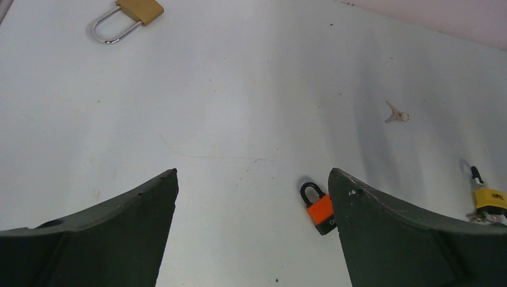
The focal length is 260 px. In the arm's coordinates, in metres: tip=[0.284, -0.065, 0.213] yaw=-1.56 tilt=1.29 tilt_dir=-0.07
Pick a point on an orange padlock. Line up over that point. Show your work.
Orange padlock: pixel (319, 209)
Spot straight below the gripper: (212, 219)
Error right in the picture ~ 0.144 m
Error up in the picture ~ 0.014 m
Picture right, in the arm's axes = (cos(yaw), sin(yaw)) = (cos(-1.56), sin(-1.56)) = (0.011, -1.000)
Picture up, in the arm's axes = (-sin(yaw), cos(yaw)) = (1.000, 0.011)
Move = error right * picture right + error up * picture up = 0.144 * (0.011, -1.000) + 0.014 * (1.000, 0.011) = (0.016, -0.144) m
Target = tip + move = (0.284, -0.065) + (0.016, -0.144) = (0.300, -0.209) m
Length of the move = sqrt(0.016**2 + (-0.144)**2) = 0.145 m
Lined up before the move (within 0.02 m)? 0.145 >= 0.02, so no
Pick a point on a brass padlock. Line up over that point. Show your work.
Brass padlock: pixel (144, 15)
Spot straight below the gripper: (212, 219)
Error right in the picture ~ -0.128 m
Error up in the picture ~ 0.304 m
Picture right, in the arm's axes = (cos(yaw), sin(yaw)) = (cos(-1.56), sin(-1.56)) = (0.011, -1.000)
Picture up, in the arm's axes = (-sin(yaw), cos(yaw)) = (1.000, 0.011)
Move = error right * picture right + error up * picture up = -0.128 * (0.011, -1.000) + 0.304 * (1.000, 0.011) = (0.303, 0.131) m
Target = tip + move = (0.284, -0.065) + (0.303, 0.131) = (0.587, 0.066) m
Length of the move = sqrt(0.303**2 + 0.131**2) = 0.330 m
Lined up before the move (within 0.02 m)? 0.330 >= 0.02, so no
